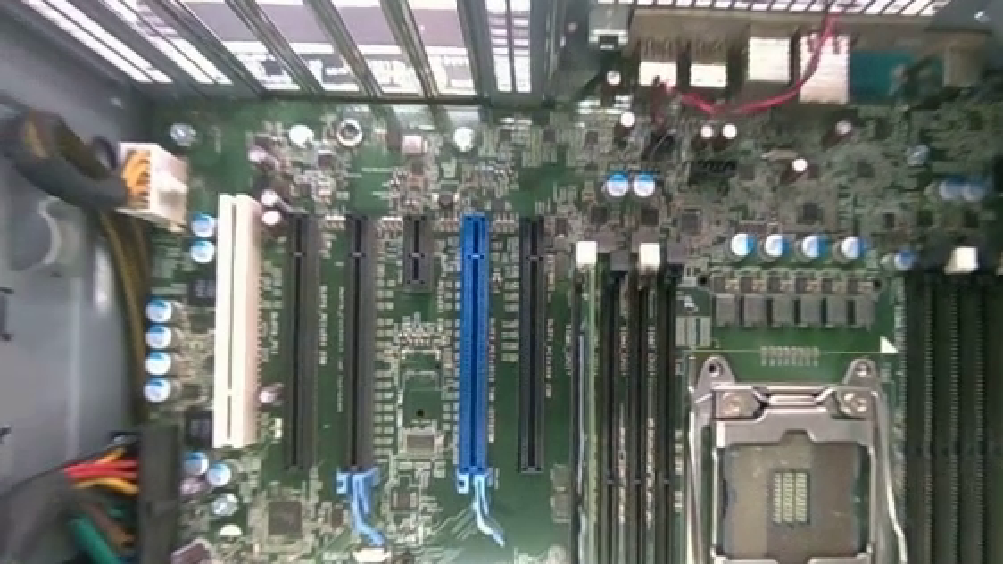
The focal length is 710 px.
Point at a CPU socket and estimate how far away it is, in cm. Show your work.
Position in the image: (795, 532)
Endpoints: (686, 498), (893, 493)
Span in pixels = sqrt((893 - 686)^2 + (498 - 493)^2) = 207 px
Real span ≈ 7.8 cm
Depth = focal length * real span / span in pixels = 710 * 7.8 / 207 = 26.8 cm
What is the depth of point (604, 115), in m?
0.26
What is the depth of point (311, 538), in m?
0.25
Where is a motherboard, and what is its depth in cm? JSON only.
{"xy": [482, 357], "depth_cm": 25.0}
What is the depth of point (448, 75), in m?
0.23
